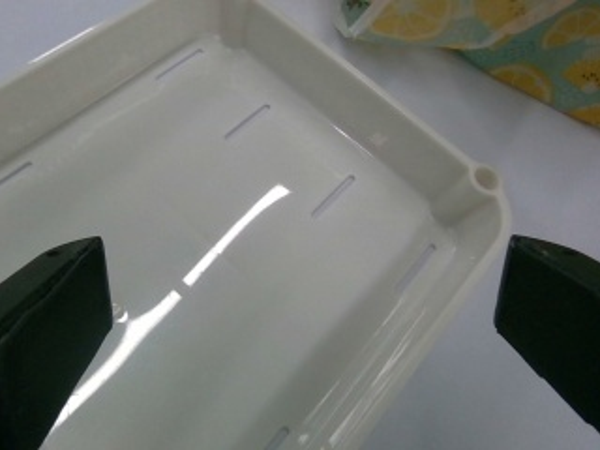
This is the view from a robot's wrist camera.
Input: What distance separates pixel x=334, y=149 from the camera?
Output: About 22.7 cm from the camera.
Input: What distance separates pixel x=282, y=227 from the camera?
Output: About 20.4 cm from the camera.
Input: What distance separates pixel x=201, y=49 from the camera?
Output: About 23.6 cm from the camera.
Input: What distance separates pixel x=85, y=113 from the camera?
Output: About 20.5 cm from the camera.
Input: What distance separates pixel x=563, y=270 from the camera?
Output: About 7.9 cm from the camera.
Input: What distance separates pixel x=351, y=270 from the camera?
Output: About 20.2 cm from the camera.
